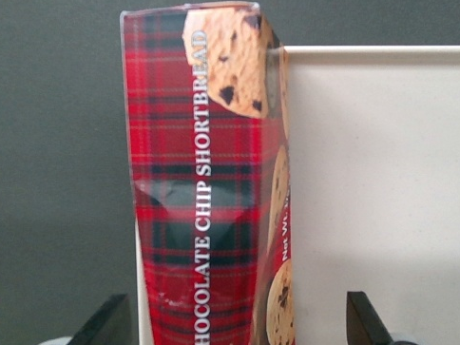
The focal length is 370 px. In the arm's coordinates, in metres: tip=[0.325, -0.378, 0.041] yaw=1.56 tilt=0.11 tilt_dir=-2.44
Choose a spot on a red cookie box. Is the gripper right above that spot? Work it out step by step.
Red cookie box: at (211, 200)
Spot straight below the gripper: (235, 294)
Offset right in the image ≈ 0.000 m
Offset up in the image ≈ 0.050 m
Image right, in the arm's axes = (cos(yaw), sin(yaw)) = (cos(1.56), sin(1.56)) = (0.011, 1.000)
Image up, in the arm's axes = (-sin(yaw), cos(yaw)) = (-1.000, 0.011)
Move = offset right × image right + offset up × image up = 0.000 × (0.011, 1.000) + 0.050 × (-1.000, 0.011) = (-0.050, 0.001) m
Goal = tip + move = (0.325, -0.378) + (-0.050, 0.001) = (0.275, -0.377) m
Distance to move = √((-0.050)² + 0.001²) = 0.050 m
Lined up (within 0.02 m)? 0.050 ≥ 0.02, so no
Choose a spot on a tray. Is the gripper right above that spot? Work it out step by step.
Tray: at (422, 209)
Spot straight below the gripper: (235, 294)
Offset right in the image ≈ 0.092 m
Offset up in the image ≈ 0.033 m
Image right, in the arm's axes = (cos(yaw), sin(yaw)) = (cos(1.56), sin(1.56)) = (0.011, 1.000)
Image up, in the arm's axes = (-sin(yaw), cos(yaw)) = (-1.000, 0.011)
Move = offset right × image right + offset up × image up = 0.092 × (0.011, 1.000) + 0.033 × (-1.000, 0.011) = (-0.032, 0.092) m
Goal = tip + move = (0.325, -0.378) + (-0.032, 0.092) = (0.293, -0.286) m
Distance to move = √((-0.032)² + 0.092²) = 0.097 m
Lined up (within 0.02 m)? 0.097 ≥ 0.02, so no
